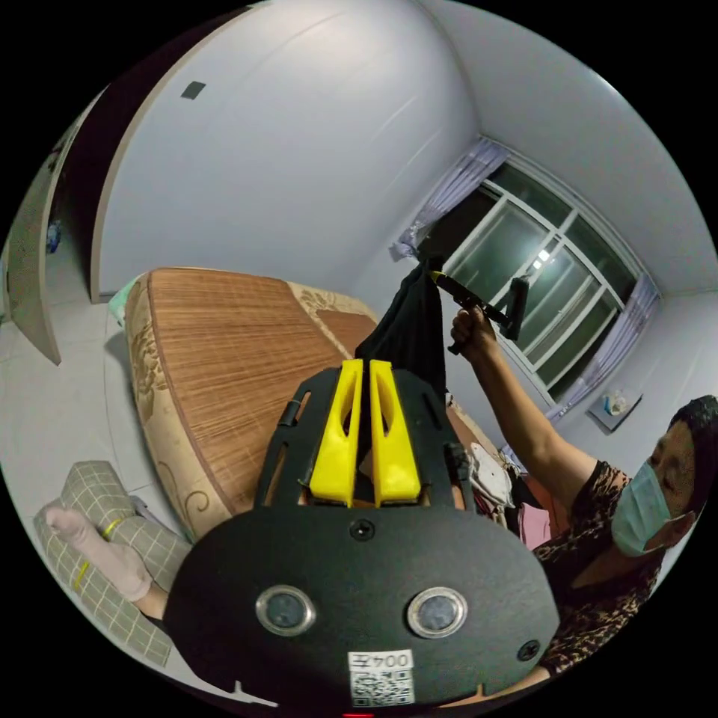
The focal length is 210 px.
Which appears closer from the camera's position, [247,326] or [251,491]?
[251,491]

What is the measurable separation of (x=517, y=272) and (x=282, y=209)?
2792mm

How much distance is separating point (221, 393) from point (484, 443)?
1.960 metres

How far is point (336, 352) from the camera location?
1.178 metres

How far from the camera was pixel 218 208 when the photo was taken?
110.3 centimetres

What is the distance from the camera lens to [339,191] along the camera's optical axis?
1.687 m

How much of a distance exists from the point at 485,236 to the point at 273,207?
2665 millimetres

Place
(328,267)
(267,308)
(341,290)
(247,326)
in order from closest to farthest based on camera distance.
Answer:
(247,326) < (267,308) < (328,267) < (341,290)

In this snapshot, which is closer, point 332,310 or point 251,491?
point 251,491

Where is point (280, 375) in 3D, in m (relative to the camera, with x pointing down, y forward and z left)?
(0.043, 0.802, 0.316)

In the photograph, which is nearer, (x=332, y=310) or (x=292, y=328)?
(x=292, y=328)

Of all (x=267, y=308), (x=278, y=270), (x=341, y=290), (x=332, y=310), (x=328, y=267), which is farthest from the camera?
(x=341, y=290)

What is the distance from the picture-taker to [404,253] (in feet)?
8.992

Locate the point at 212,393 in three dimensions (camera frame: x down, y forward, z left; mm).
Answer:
(88, 550, 455)

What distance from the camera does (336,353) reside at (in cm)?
117.8

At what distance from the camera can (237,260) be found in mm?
1612

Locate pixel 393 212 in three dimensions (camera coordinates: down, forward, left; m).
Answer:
(-2.058, 2.406, -0.439)

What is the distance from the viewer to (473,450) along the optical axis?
114.9 cm

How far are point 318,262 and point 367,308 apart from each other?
2.927ft

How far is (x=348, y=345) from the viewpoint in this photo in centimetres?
134.0

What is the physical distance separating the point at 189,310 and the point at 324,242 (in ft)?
6.283

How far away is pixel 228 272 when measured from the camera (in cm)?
96.7

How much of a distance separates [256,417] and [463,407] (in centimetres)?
264.5
